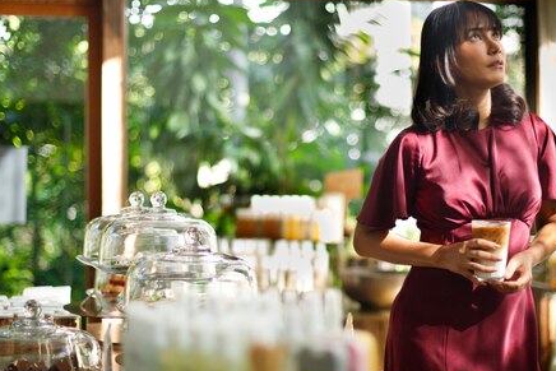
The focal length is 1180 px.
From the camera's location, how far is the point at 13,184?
6306 millimetres

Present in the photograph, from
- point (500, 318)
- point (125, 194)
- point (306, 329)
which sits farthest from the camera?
point (125, 194)

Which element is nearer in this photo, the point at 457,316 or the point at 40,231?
the point at 457,316

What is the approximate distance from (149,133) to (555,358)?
2.50 meters

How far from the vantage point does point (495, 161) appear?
2367 mm

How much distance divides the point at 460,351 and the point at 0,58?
4446 millimetres

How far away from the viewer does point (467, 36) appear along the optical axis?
2.40 meters

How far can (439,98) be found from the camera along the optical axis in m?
2.41

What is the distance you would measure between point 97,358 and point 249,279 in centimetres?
41

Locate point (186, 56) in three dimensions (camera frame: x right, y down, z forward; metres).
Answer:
(-0.49, -0.69, 6.36)

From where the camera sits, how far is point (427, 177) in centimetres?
238

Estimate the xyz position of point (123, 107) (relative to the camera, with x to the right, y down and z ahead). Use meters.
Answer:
(-0.81, -0.41, 6.22)

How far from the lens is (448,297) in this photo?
7.79ft

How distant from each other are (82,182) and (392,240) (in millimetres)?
4056

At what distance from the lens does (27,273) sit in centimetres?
629

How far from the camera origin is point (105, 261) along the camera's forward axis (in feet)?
11.4

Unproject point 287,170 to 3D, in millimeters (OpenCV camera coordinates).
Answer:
(52, -83, 6409)

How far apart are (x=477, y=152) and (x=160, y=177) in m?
4.08

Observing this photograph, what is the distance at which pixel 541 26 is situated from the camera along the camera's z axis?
6385mm

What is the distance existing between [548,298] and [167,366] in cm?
550

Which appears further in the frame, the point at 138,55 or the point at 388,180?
the point at 138,55

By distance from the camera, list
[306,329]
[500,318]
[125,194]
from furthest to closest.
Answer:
1. [125,194]
2. [500,318]
3. [306,329]

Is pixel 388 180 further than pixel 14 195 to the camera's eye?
No
